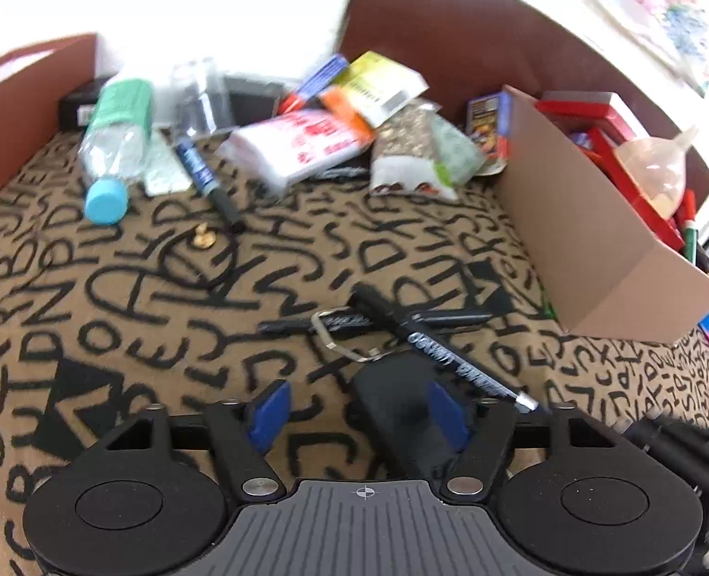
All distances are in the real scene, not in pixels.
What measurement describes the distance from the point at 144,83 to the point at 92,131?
73 millimetres

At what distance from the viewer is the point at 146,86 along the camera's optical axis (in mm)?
220

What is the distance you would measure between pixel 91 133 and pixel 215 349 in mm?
190

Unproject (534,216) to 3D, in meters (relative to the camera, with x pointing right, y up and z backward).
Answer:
(0.182, 0.074, -0.314)

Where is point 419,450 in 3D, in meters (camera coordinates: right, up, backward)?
(0.027, -0.067, -0.131)

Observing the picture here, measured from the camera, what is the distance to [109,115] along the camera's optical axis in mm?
190

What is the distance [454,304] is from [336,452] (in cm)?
13.7

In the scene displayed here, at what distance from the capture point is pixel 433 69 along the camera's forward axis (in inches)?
14.33

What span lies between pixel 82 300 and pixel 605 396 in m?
0.380

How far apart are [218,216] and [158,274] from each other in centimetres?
6.6

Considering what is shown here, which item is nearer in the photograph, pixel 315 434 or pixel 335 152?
pixel 315 434

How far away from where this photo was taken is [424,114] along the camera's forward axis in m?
0.308

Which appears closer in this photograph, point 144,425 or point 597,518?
point 597,518

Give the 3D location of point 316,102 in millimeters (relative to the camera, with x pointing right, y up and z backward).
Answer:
(-41, 197, -332)

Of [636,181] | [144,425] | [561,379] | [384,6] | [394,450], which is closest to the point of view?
[144,425]

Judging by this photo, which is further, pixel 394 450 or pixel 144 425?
pixel 394 450

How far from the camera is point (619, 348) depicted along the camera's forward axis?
0.883 ft

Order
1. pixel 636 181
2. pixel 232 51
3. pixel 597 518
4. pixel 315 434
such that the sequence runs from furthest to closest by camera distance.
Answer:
1. pixel 232 51
2. pixel 636 181
3. pixel 315 434
4. pixel 597 518

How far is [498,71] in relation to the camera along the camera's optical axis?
36.0 centimetres

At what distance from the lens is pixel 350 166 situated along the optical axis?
31.5 cm

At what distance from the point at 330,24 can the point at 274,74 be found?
0.309 ft

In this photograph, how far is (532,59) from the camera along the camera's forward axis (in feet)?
1.120

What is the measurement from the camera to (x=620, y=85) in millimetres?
345
